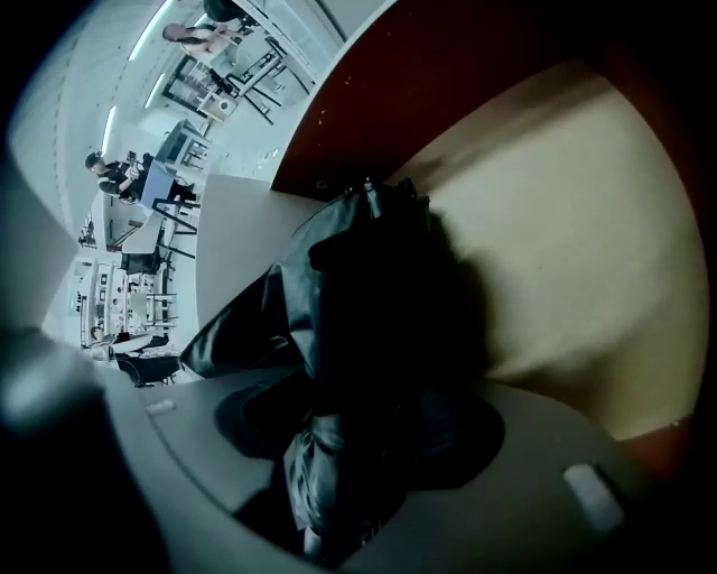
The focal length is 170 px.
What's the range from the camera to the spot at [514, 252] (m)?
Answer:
0.08 m.
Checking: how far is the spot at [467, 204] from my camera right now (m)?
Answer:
0.10 m.
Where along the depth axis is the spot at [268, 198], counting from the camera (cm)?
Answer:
13 cm.
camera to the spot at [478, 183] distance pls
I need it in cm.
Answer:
10 cm.
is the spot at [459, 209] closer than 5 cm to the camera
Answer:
No.
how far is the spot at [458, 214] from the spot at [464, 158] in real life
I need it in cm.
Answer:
4 cm.
